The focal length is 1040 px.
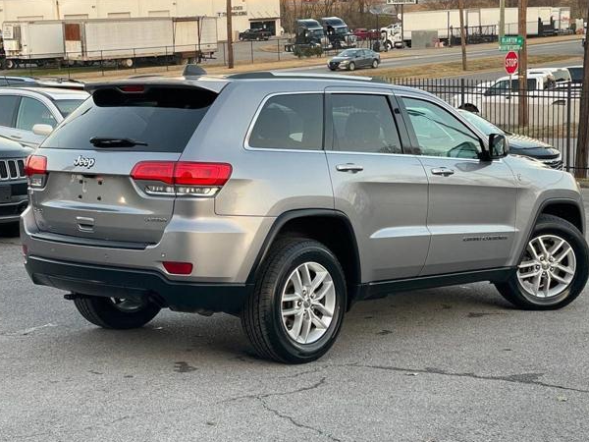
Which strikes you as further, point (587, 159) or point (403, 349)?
point (587, 159)

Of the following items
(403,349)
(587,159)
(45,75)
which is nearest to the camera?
(403,349)

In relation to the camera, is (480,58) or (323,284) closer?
(323,284)

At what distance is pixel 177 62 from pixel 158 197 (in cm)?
6445

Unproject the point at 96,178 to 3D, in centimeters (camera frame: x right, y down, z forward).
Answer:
(-119, -26, 625)

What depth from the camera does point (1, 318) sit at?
7.87 metres

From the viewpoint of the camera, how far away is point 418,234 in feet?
23.5

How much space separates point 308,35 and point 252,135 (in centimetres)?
7482

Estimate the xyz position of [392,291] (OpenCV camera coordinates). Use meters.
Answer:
(0.67, 0.48, 7.14)

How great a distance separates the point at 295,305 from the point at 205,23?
213 feet

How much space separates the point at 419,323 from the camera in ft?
25.8

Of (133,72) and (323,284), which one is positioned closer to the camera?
(323,284)

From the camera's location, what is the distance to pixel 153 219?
19.7 feet

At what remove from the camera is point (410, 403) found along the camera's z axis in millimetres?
5773

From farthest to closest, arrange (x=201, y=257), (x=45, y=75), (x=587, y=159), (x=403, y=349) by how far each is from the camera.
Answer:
(x=45, y=75), (x=587, y=159), (x=403, y=349), (x=201, y=257)

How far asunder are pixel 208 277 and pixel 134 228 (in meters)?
0.53

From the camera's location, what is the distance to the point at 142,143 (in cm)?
619

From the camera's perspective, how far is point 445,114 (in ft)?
25.2

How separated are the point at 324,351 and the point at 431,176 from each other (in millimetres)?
1525

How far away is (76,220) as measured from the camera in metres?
6.34

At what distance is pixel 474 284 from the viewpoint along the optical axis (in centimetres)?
952

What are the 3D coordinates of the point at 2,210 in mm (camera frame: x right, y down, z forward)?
(-3217, -114, 11435)

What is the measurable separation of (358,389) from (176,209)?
58.4 inches
